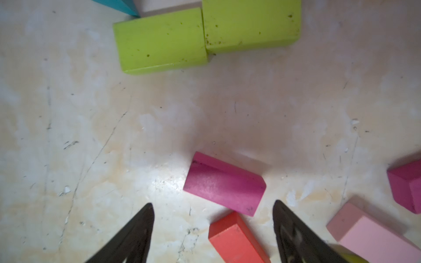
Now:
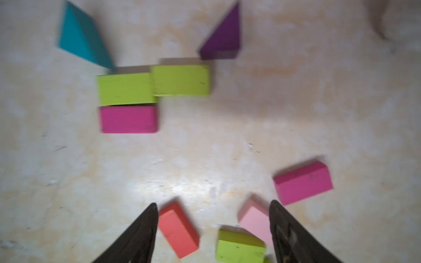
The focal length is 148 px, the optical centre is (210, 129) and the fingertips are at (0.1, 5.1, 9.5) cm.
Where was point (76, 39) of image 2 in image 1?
out of view
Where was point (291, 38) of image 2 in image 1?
out of view
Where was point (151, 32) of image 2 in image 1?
out of view
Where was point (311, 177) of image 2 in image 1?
out of view
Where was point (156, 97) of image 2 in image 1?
[208, 52]
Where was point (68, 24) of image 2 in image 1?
out of view
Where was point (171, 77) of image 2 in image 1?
[236, 12]
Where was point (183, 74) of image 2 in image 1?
[256, 4]
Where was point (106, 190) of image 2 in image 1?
[137, 198]
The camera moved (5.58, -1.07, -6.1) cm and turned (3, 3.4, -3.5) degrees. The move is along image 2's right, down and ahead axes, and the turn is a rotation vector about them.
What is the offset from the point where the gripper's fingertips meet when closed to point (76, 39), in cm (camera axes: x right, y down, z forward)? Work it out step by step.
Match in image 1: out of view, so can't triangulate
Estimated depth ≈ 13.9 cm
Right of the camera ≈ -12.7 cm
Down from the camera ≈ -7.9 cm
From the fingertips = (right, down, depth) − fingertips = (-12.7, -7.9, 13.9) − (0.1, 5.1, 9.5) = (-12.8, -13.0, 4.4) cm
Between the fingers? no
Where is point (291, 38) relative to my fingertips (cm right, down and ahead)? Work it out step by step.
Match in image 1: out of view, so can't triangulate
Estimated depth ≈ 16.4 cm
Right of the camera ≈ 9.0 cm
Down from the camera ≈ -9.4 cm
From the fingertips = (right, down, depth) − fingertips = (9.0, -9.4, 16.4) − (0.1, 5.1, 9.5) = (8.9, -14.5, 6.9) cm
Between the fingers? no
